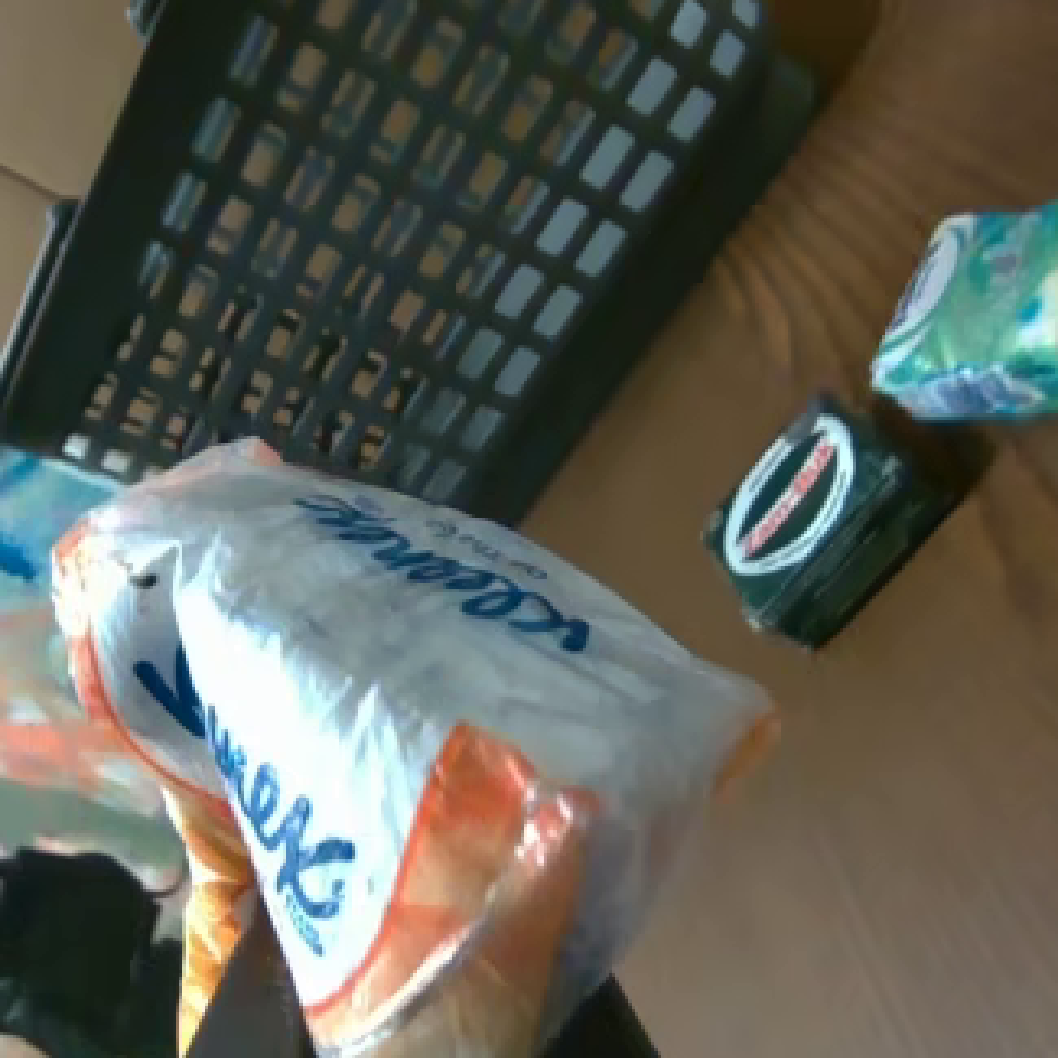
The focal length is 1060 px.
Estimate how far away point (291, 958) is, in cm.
7.1
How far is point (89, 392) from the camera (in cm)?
52.2
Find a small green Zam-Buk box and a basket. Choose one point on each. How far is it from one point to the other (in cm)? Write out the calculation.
Small green Zam-Buk box: at (835, 506), depth: about 30.6 cm
Basket: at (372, 262), depth: about 49.3 cm
Difference in the image plane: about 18.5 cm
Depth difference = 49.3 - 30.6 = 18.7 cm
Straight-line distance = sqrt(difference in the image plane^2 + depth difference^2) = sqrt(18.5^2 + 18.7^2) = 26.3 cm
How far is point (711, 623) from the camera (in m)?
0.380
